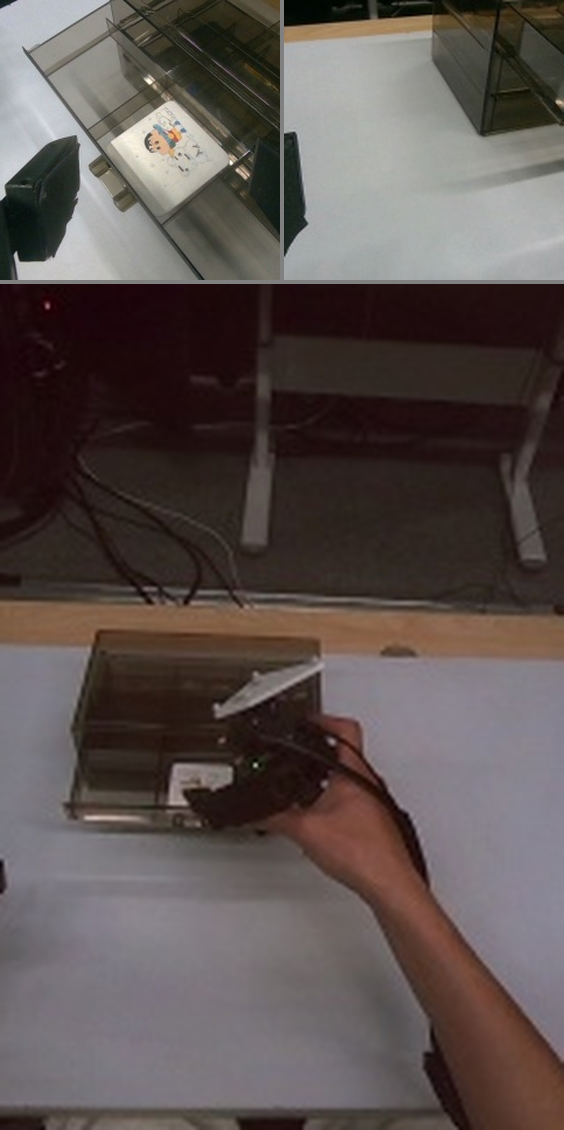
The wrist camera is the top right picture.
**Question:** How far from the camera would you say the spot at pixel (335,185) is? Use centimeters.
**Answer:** 23.6 cm

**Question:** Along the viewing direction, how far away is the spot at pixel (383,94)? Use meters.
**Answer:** 0.319 m

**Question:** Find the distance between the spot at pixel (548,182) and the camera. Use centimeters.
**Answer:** 23.9 cm

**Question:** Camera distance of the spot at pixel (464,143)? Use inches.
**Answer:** 10.6 in

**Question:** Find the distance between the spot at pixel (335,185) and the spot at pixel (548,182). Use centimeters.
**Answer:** 14.1 cm

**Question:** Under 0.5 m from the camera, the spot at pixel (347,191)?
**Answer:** yes

